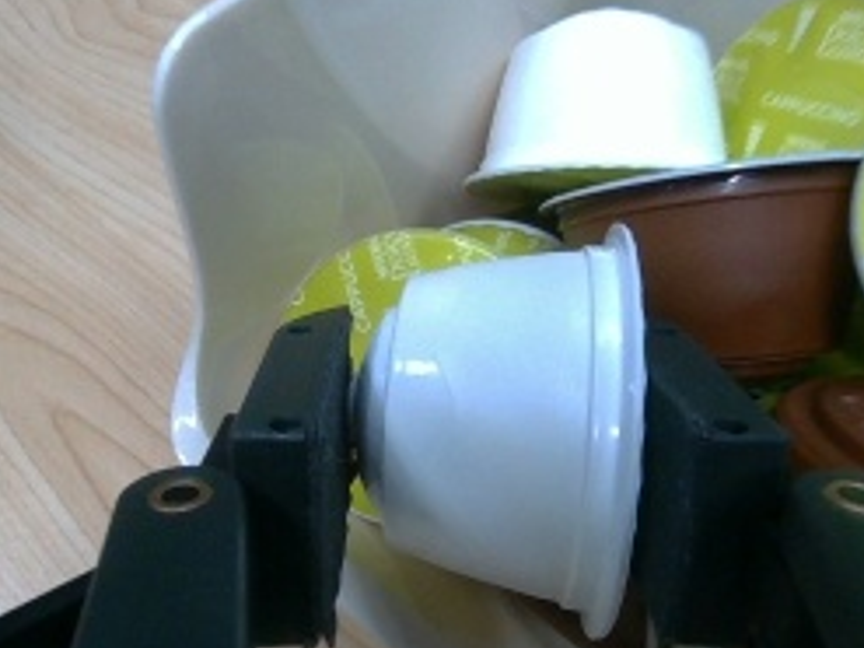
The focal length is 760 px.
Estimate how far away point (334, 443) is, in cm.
8.6
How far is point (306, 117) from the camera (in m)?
0.116
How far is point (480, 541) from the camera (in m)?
0.088
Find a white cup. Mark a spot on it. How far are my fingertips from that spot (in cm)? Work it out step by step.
Where the fingertips would meet: pixel (457, 397), depth ≈ 11.2 cm
White cup: pixel (498, 397), depth ≈ 8.5 cm
Forward = object depth − fingertip depth = 8.5 − 11.2 = -2.7 cm
Right of the fingertips ≈ 0.2 cm
Down from the fingertips ≈ -0.2 cm
Distance = √(forward² + right² + down²) = √((-2.7)² + 0.2² + (-0.2)²) = 2.7 cm
